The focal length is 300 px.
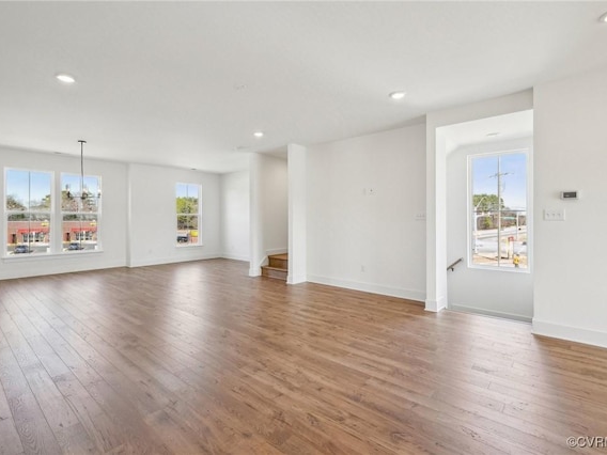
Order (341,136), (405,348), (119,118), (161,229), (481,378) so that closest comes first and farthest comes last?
(481,378) → (405,348) → (119,118) → (341,136) → (161,229)

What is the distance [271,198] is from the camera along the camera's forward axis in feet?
23.9

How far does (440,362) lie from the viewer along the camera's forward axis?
8.81 feet

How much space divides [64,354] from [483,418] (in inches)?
138

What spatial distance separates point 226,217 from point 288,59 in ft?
24.8

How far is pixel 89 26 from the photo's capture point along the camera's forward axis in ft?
6.99

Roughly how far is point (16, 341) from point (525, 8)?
536 centimetres

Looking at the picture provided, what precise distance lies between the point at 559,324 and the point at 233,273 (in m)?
5.75

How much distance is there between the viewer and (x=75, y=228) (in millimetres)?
6985

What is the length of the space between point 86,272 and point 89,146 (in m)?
3.08

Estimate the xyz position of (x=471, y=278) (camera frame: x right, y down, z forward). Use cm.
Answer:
(319, 97, 580)

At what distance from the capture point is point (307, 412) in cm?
195

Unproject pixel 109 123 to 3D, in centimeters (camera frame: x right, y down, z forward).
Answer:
(-294, -157, 437)

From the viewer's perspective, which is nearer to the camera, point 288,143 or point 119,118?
point 119,118

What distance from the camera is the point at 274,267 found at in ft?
22.5

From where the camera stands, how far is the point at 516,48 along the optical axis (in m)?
2.58

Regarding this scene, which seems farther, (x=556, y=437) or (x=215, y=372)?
(x=215, y=372)

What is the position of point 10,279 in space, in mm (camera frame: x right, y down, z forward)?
(-6200, 1095, 6016)

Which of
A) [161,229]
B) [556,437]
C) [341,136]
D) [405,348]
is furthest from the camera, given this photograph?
[161,229]

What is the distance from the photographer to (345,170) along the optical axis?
5588mm

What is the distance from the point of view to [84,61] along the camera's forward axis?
2.62m

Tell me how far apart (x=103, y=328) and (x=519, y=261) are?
21.5 feet

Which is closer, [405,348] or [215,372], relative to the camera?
[215,372]
